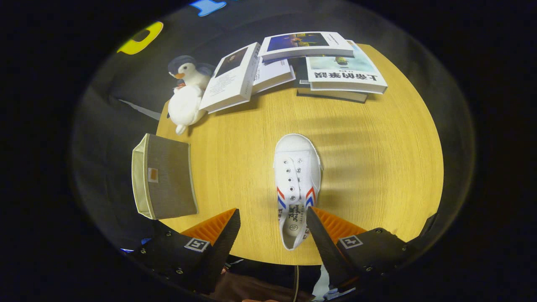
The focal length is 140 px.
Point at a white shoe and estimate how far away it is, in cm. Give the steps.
Position in the image: (297, 185)
Endpoints: (276, 193), (320, 189)
Apparent size = sqrt((320 - 276)^2 + (193 - 189)^2) = 44 px
Physical size: about 8.0 cm
Distance = focal length * physical size / apparent size = 140 * 8.0 / 44 = 25.5 cm
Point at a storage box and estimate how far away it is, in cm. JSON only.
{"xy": [164, 178], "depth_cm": 28.7}
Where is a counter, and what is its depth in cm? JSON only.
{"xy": [369, 167], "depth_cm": 23.5}
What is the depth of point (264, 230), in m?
0.29
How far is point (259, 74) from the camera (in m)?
0.29
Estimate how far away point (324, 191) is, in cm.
26.2
